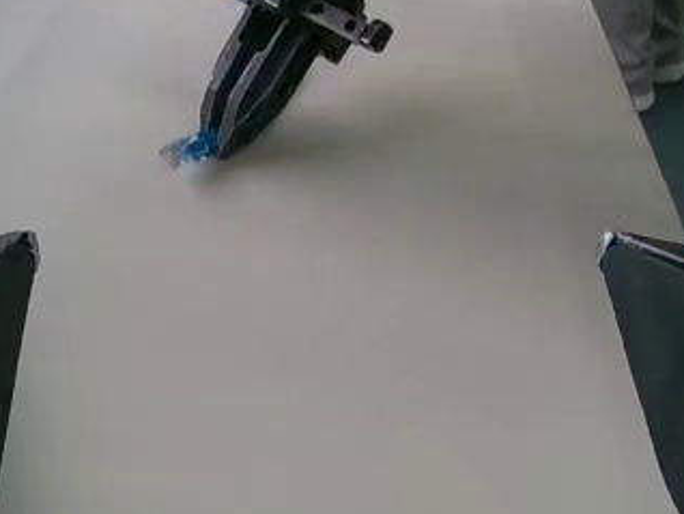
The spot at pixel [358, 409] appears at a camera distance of 306 millimeters.
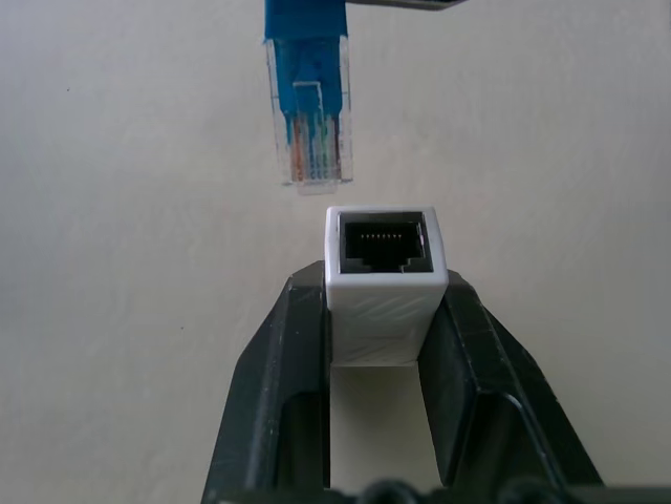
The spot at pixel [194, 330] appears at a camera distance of 102 millimeters.
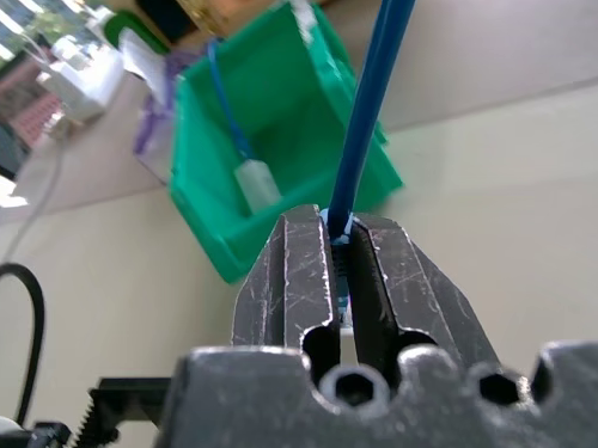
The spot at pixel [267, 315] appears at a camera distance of 66 millimeters.
